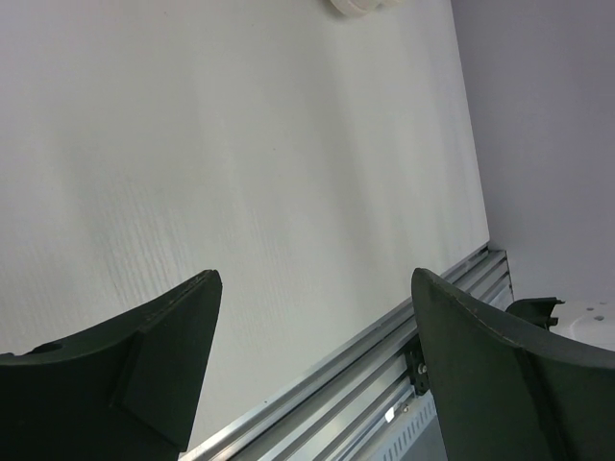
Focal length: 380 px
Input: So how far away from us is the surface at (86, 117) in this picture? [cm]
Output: around 23.0 cm
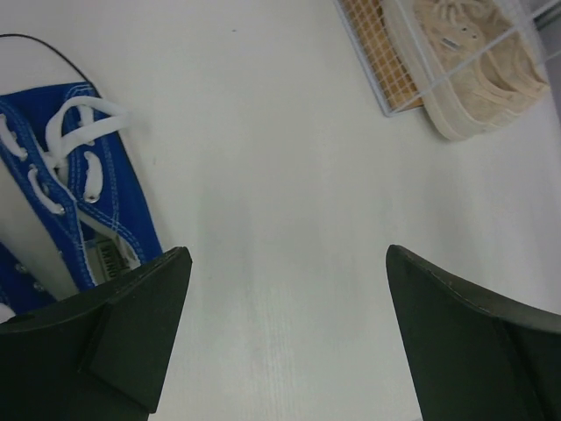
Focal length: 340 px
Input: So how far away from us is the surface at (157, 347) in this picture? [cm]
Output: around 11.3 cm
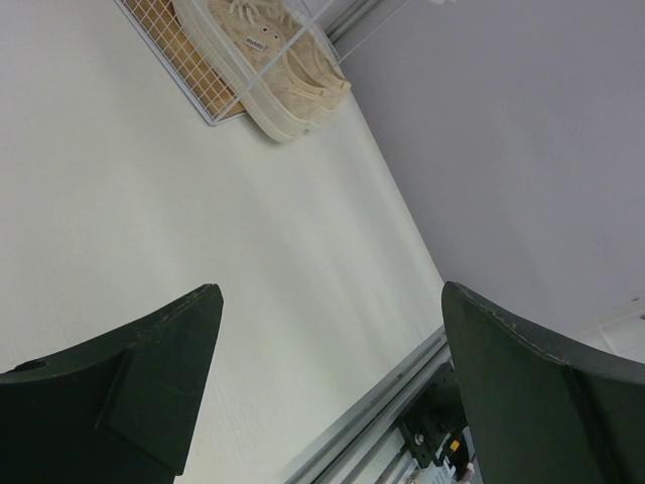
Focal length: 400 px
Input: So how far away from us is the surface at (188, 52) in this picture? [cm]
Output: around 47.2 cm
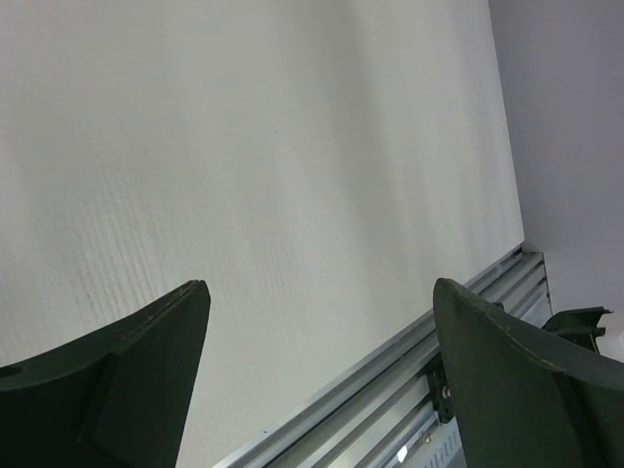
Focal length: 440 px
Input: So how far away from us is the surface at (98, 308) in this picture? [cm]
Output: around 23.6 cm
